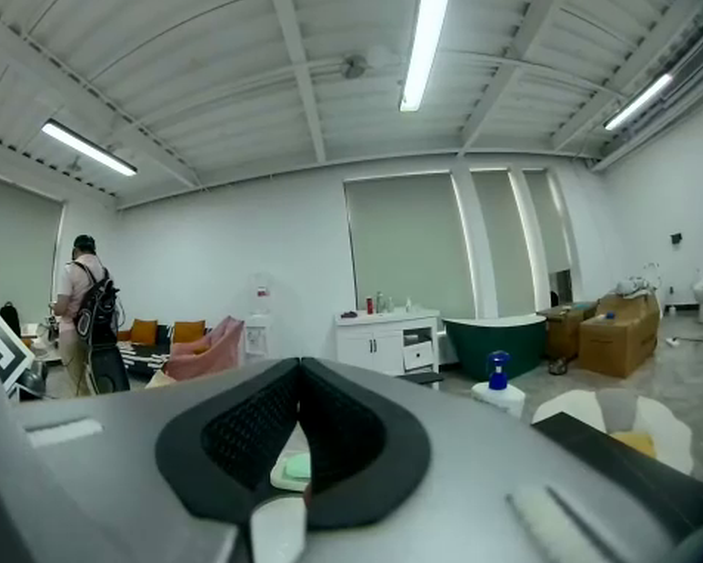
Q: Please tell me the depth of the point at (322, 117) as seen from the camera. In meters, please. Answer in JSON.
A: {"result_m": 1.92}
Q: Depth to the point at (123, 265), please. In meters, please. Answer in JSON.
A: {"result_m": 2.50}
Q: Going by depth from the camera, is the point at (244, 346) the nearer one relative to the point at (293, 237)? Answer in JSON.
A: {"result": true}
Q: Could you check if the point at (480, 207) is closer to the camera than 1 m? Answer in JSON.
A: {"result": false}
Q: Estimate the distance that separates the point at (244, 346) and the point at (322, 117). In meters, please. Answer in JSON.
A: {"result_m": 2.57}
Q: How far into the scene is the point at (395, 154), counting from the camera? In meters, please. Answer in JSON.
A: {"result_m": 2.52}
Q: From where this photo was taken, how far away is the point at (355, 136)? In meters, please. Answer in JSON.
A: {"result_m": 2.34}
